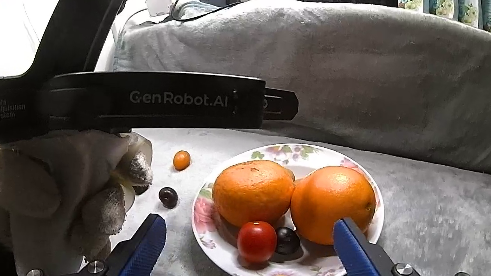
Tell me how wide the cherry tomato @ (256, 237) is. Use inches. around 1.2 in
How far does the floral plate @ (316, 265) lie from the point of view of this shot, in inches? around 6.6 in
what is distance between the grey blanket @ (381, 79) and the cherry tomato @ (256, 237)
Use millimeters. around 236 mm
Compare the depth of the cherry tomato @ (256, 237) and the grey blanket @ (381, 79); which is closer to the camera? the cherry tomato
